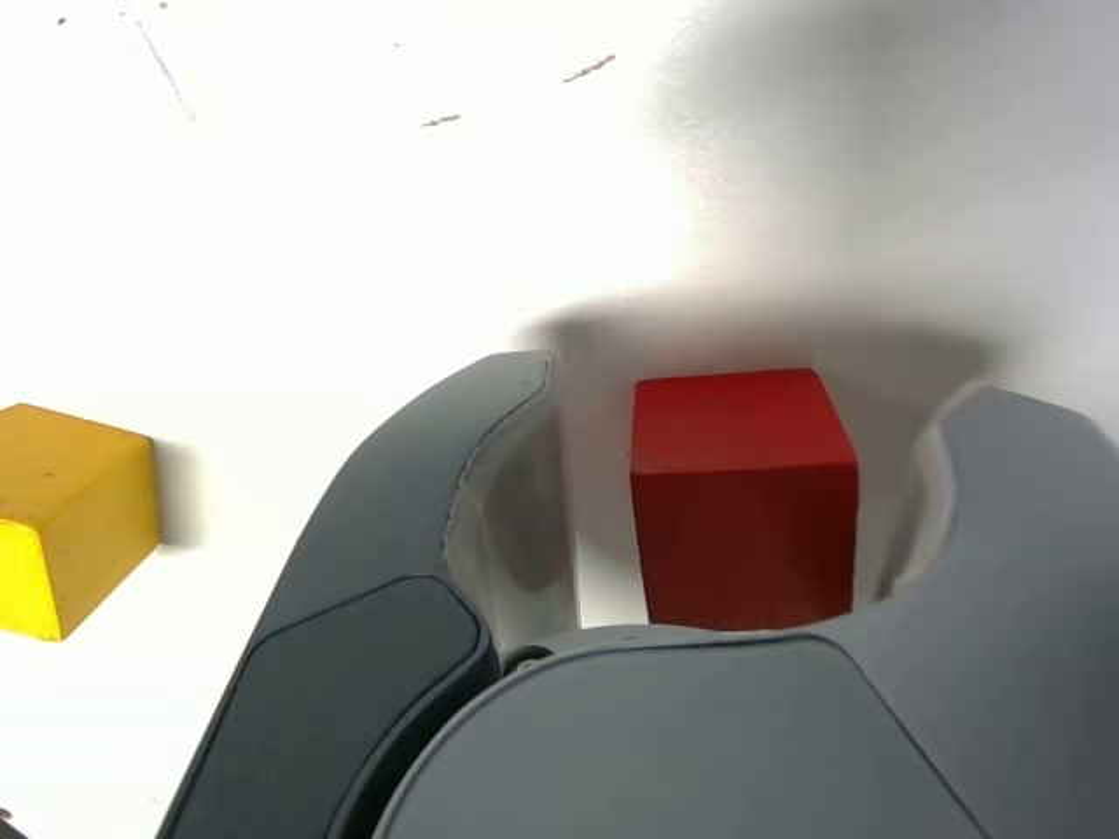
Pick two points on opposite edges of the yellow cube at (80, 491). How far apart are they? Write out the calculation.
Physical size ≈ 5.5 cm
Endpoints: (80, 418), (80, 624)
Size in pixels = 624 − 418 = 206 px
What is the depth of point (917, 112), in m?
0.125
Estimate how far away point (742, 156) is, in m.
0.132
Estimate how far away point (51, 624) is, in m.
0.168
